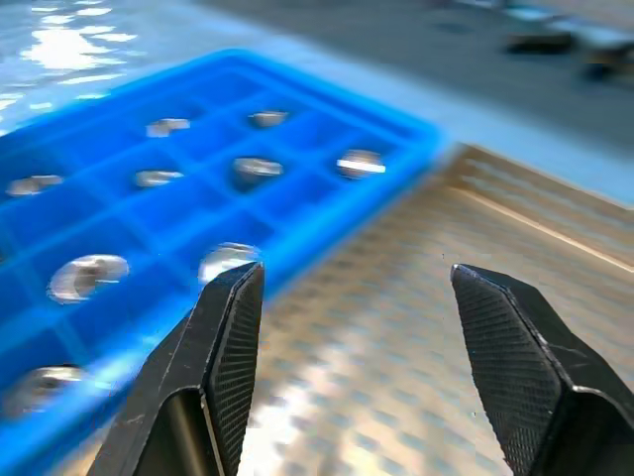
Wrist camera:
Query: distance camera the spot at <518, 419>
(A) 39 mm (B) 70 mm (C) 21 mm (D) 128 mm
Result: (B)
Query: how far away is the spot at <175, 248> from the camera in this shot
(A) 110 mm (B) 207 mm (C) 58 mm
Result: (B)
Query: Which one is deeper in the image, the spot at <397, 434> or the spot at <222, 261>?
(A) the spot at <397, 434> (B) the spot at <222, 261>
Result: (B)
Query: What distance separates the spot at <392, 382> from the camera?
(A) 193 mm (B) 109 mm (C) 606 mm (D) 343 mm
Result: (A)
